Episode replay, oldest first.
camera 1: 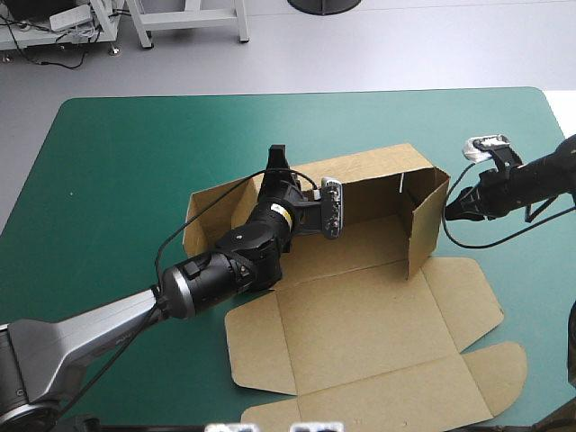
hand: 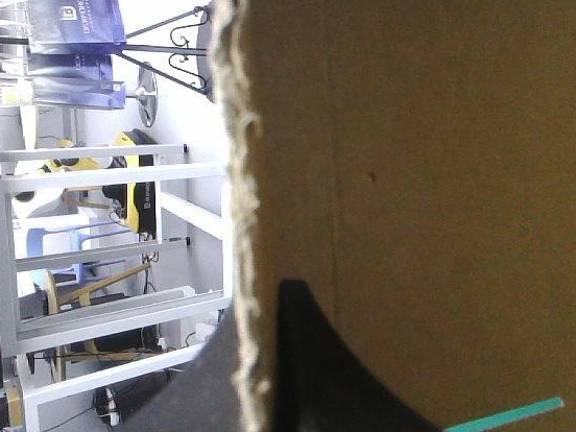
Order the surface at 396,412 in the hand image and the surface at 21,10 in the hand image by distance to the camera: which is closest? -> The surface at 396,412 in the hand image
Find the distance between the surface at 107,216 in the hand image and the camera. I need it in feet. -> 13.6 ft
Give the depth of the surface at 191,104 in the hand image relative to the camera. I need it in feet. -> 9.6 ft
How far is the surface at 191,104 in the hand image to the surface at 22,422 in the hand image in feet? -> 5.8 ft
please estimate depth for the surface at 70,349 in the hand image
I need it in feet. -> 10.4 ft
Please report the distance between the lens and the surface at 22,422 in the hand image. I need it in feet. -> 5.9 ft
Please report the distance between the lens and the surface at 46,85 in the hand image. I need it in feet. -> 7.2 ft
